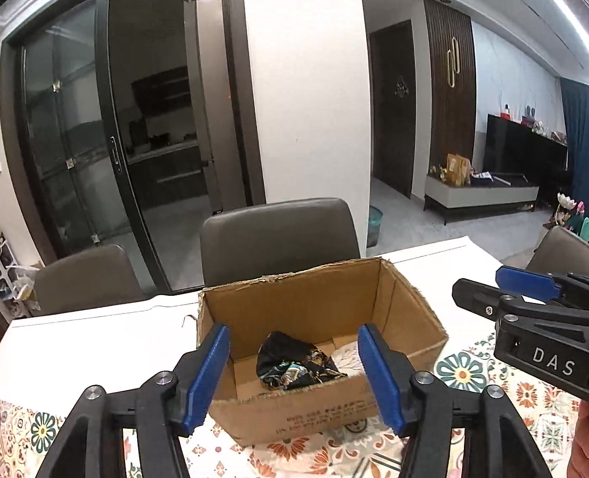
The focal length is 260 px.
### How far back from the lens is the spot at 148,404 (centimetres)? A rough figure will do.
roughly 6 cm

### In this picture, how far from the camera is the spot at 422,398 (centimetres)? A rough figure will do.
roughly 7 cm

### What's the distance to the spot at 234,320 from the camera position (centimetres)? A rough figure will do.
roughly 31 cm

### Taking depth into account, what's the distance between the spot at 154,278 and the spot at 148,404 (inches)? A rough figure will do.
roughly 66 in

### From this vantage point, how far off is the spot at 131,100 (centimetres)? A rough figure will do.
roughly 218 cm

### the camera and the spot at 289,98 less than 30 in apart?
no

